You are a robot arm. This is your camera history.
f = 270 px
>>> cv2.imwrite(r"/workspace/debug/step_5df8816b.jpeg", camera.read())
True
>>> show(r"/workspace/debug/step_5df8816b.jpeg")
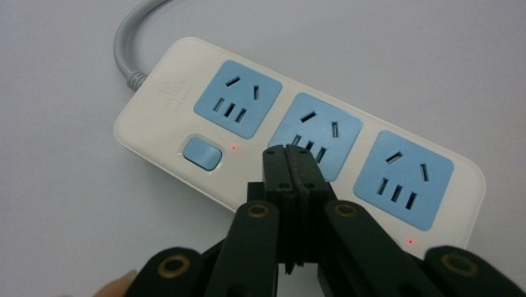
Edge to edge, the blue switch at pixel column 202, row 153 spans 1 centimetre.
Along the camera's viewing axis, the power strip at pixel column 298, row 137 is 12 centimetres out.
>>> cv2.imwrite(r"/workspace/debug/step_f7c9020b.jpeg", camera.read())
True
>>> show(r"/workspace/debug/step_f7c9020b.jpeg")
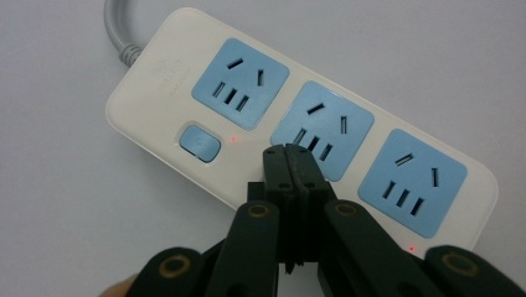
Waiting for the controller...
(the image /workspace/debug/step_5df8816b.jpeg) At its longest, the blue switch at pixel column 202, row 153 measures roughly 2 centimetres.
